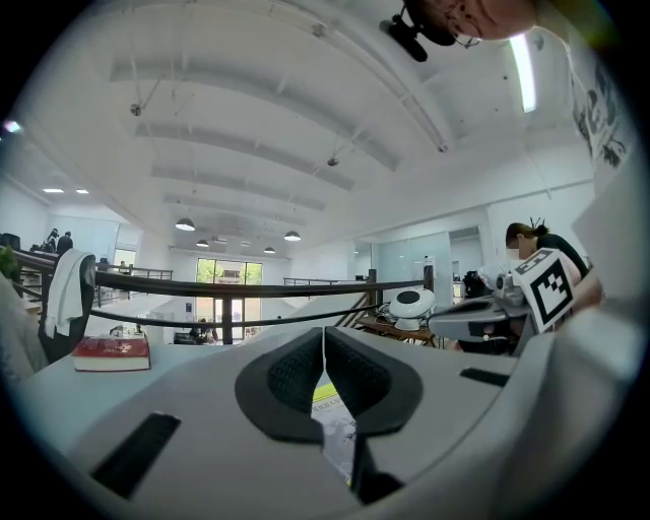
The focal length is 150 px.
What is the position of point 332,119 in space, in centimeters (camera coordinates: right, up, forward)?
(15.5, 247.2, 222.8)

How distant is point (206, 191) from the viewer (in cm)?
392.8

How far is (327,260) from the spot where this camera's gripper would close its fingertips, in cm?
547.5

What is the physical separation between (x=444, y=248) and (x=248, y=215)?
667.5cm

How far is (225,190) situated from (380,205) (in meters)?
4.61

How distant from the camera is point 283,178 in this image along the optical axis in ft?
13.26

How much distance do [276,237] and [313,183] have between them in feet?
11.25

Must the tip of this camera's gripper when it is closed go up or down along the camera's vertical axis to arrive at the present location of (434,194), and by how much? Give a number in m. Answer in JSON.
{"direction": "up", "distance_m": 1.329}

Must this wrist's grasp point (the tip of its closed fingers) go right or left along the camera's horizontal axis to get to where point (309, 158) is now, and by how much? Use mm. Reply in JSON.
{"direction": "left", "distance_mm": 375}

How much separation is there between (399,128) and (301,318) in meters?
3.49

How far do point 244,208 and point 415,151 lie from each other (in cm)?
559.4

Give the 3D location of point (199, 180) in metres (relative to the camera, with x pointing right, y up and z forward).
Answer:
(-3.491, 2.117, 3.334)

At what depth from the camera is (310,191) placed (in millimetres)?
4762

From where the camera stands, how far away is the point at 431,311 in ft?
3.29

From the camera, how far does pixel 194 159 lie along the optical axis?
2.78 m

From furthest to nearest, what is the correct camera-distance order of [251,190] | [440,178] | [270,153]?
[251,190]
[270,153]
[440,178]

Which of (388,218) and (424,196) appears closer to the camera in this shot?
(424,196)

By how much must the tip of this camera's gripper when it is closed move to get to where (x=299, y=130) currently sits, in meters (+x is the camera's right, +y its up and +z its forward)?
(-0.508, 2.567, 2.438)

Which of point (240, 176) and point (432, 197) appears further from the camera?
point (240, 176)

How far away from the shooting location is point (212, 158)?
292.3cm

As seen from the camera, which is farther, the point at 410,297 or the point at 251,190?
the point at 251,190

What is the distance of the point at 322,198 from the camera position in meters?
5.24

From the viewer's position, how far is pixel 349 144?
2807 mm

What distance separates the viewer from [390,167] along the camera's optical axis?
323.1 centimetres

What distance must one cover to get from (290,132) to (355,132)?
130.4 cm

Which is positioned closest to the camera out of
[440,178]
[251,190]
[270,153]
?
[440,178]

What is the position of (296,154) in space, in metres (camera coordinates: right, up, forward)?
(-0.672, 2.424, 3.263)
